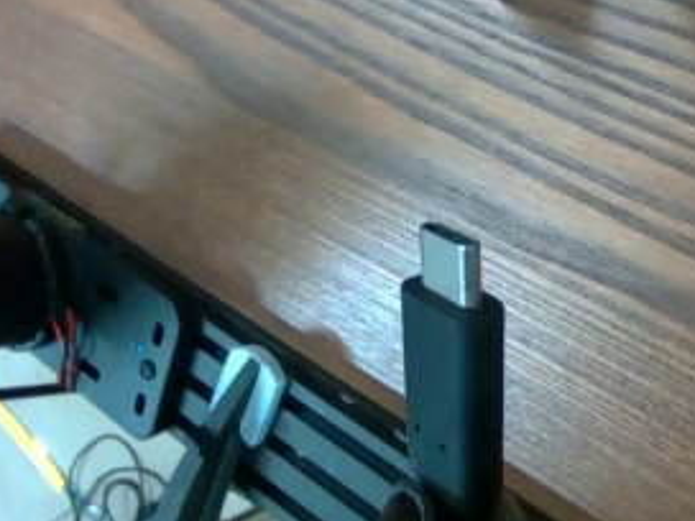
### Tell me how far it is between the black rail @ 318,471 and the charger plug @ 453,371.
26.0cm.

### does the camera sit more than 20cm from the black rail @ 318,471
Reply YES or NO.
YES.

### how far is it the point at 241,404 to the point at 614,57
19.0cm.

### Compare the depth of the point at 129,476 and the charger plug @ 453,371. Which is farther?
The point at 129,476.

